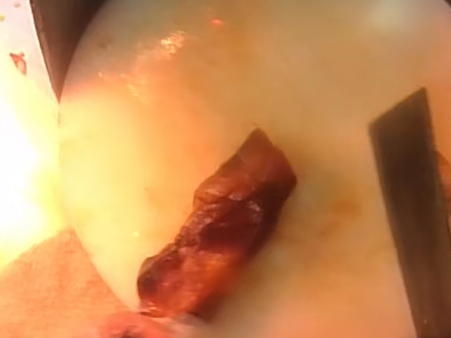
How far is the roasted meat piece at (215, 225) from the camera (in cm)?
47.3
